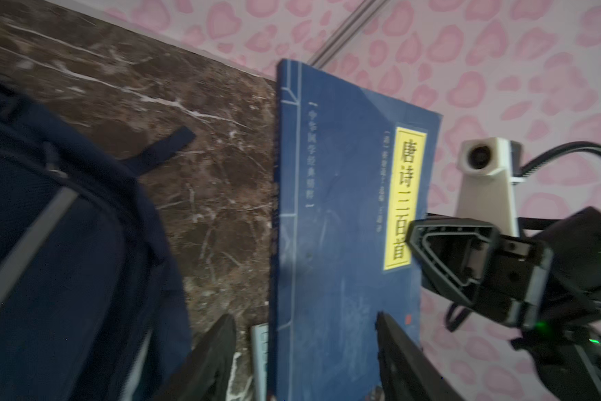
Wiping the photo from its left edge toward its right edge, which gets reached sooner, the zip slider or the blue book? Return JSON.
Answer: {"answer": "the zip slider"}
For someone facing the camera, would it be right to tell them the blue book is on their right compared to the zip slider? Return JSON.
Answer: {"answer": "no"}
